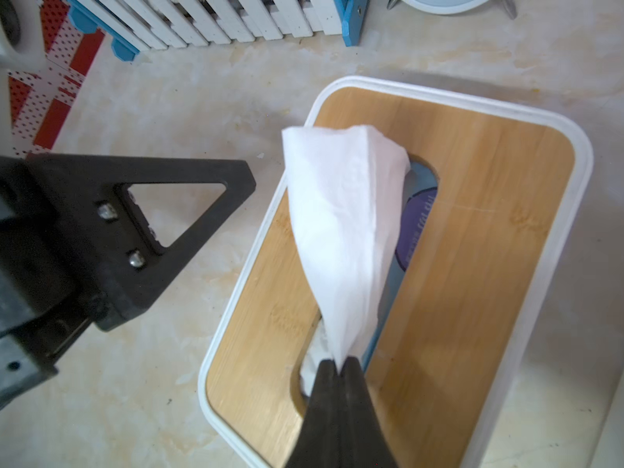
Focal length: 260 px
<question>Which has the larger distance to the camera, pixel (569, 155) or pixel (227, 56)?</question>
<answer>pixel (227, 56)</answer>
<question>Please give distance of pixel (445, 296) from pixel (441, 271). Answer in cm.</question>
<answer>1.0</answer>
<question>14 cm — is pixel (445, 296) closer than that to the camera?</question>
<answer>Yes.</answer>
